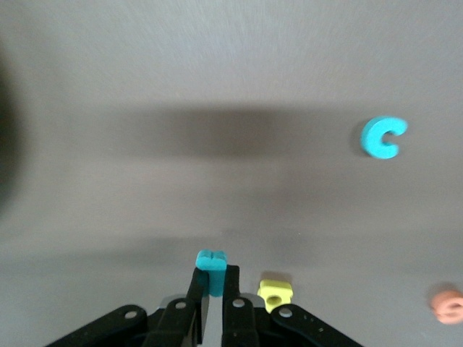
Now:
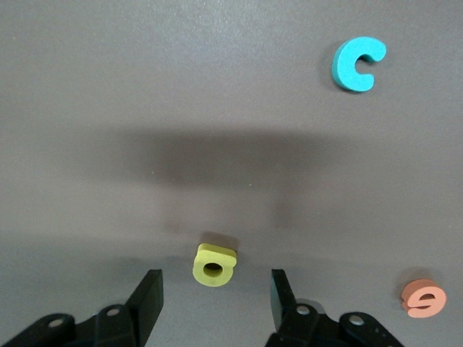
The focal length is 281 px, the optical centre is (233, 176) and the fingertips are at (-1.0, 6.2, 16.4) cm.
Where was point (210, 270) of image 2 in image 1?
[271, 299]
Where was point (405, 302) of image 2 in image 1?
[435, 310]
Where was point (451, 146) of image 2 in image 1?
out of view
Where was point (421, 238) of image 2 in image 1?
[445, 259]
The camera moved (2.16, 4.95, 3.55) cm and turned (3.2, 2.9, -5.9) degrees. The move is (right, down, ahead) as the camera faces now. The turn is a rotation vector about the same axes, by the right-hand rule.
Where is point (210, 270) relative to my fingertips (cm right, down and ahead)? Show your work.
Match in image 1: (271, 299)
Lens distortion: small
Corrected for the turn = (271, 299) rotated by (-3.2, -2.9, 5.9) degrees = (244, 320)
Disparity in y = 320 - 270 = 50 px
Pixels from centre = 320 - 176 = 144 px
Depth = (focal length * move down - pixels from centre * move ahead) / disparity = (281 * 4.95 - 144 * 3.55) / 50 = (1390.95 - 511.2) / 50 = 879.75 / 50 = 17.6 cm
Right of the camera = (x - centre x) * depth / focal length = (210 - 233) * 17.6 / 281 = -1.4 cm
Down from the camera = (y - centre y) * depth / focal length = (270 - 176) * 17.6 / 281 = 5.9 cm
From the fingertips = (right, down, depth) - fingertips = (-1.4, 5.9, 17.6) - (-1.0, 6.2, 16.4) = (-0.4, -0.3, 1.2) cm
Would closing now pinch that exact spot? maybe
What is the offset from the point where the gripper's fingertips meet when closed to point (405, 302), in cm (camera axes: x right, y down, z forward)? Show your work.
Match in image 1: (435, 310)
Lens distortion: small
Corrected for the turn = (435, 310) rotated by (-3.2, -2.9, 5.9) degrees = (404, 344)
Disparity in y = 344 - 302 = 42 px
Pixels from centre = 344 - 176 = 168 px
Depth = (focal length * move down - pixels from centre * move ahead) / disparity = (281 * 4.95 - 168 * 3.55) / 42 = (1390.95 - 596.4) / 42 = 794.55 / 42 = 18.9 cm
Right of the camera ~ 11.7 cm
Down from the camera ~ 8.6 cm
From the fingertips = (right, down, depth) - fingertips = (11.7, 8.6, 18.9) - (-1.0, 6.2, 16.4) = (12.7, 2.4, 2.5) cm
Would closing now pinch that exact spot? no
